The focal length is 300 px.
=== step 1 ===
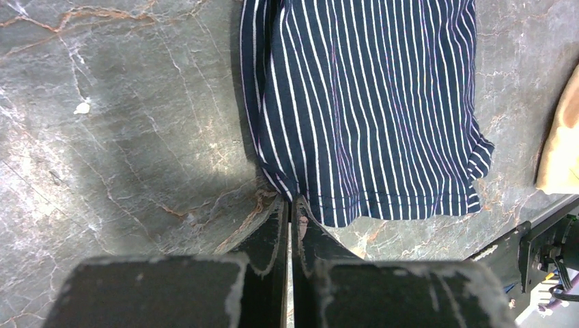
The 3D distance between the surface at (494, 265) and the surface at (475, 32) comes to 23 centimeters.
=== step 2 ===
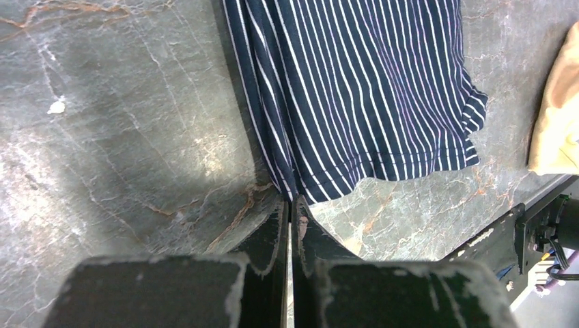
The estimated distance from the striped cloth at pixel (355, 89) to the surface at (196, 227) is 11 centimeters.
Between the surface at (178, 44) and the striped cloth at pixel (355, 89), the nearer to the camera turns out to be the surface at (178, 44).
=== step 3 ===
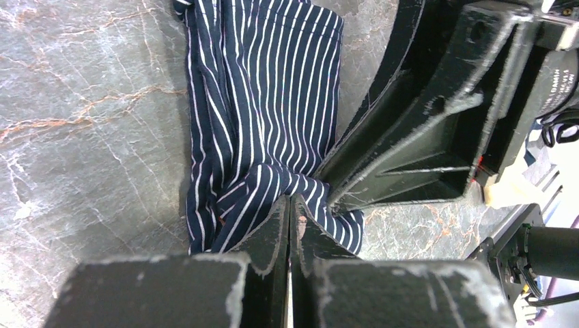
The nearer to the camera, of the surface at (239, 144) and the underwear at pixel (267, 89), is the surface at (239, 144).
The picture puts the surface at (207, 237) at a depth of 14 centimeters.
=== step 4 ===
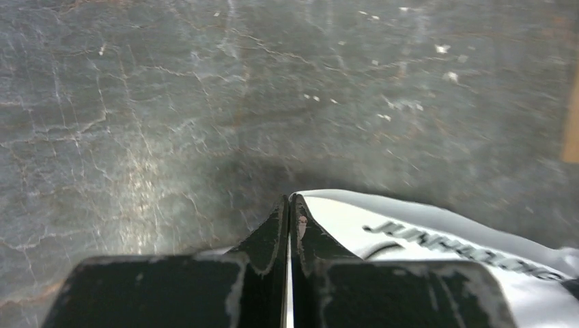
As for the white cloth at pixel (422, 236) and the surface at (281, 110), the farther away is the white cloth at pixel (422, 236).
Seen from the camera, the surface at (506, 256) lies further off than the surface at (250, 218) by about 6 centimeters.
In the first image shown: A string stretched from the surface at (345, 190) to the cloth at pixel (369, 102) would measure 5 centimeters.
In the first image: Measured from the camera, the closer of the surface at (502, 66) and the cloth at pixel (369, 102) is the cloth at pixel (369, 102).
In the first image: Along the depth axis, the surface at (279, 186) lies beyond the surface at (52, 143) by 5 centimeters.
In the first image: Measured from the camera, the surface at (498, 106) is 26 centimeters away.
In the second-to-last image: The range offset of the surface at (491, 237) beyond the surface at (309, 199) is 20 centimeters.
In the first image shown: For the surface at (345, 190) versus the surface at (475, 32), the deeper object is the surface at (475, 32).
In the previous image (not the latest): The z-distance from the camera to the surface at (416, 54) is 15 centimeters.
